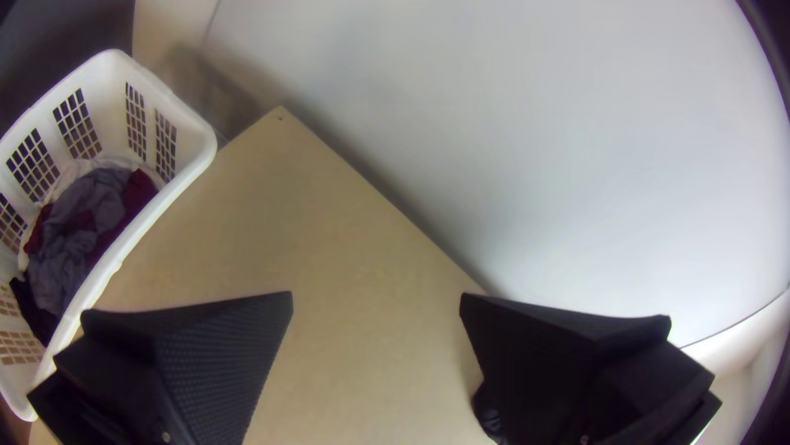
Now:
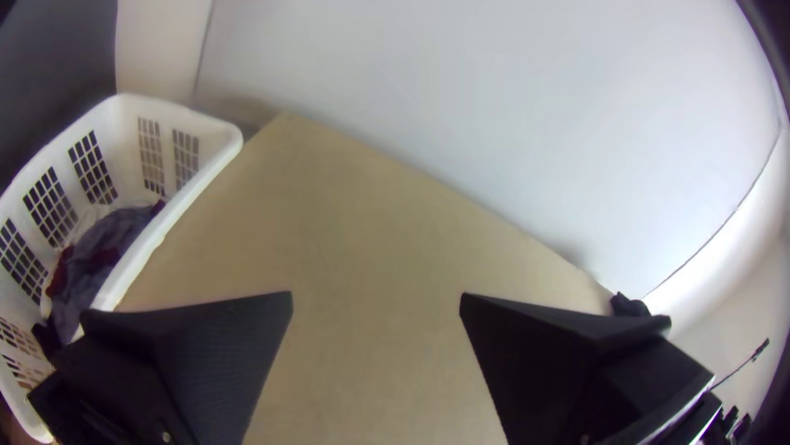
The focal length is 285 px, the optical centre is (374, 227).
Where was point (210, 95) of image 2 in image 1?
[216, 52]
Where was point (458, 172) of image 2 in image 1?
[447, 213]
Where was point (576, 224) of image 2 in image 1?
[548, 295]
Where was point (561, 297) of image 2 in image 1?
hidden
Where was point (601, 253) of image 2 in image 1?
hidden
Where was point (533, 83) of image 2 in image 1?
[561, 159]
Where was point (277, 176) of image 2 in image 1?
[243, 202]
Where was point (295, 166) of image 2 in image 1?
[265, 191]
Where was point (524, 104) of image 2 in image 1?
[541, 176]
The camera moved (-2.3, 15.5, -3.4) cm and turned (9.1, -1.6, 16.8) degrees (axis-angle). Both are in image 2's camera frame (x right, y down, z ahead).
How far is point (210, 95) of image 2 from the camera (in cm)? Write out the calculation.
Same point in image 1: (216, 52)
Lens distortion: too large to triangulate
Depth: about 66.5 cm
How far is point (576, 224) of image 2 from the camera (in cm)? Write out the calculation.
Same point in image 1: (548, 295)
Lens distortion: too large to triangulate
Depth: about 68.5 cm
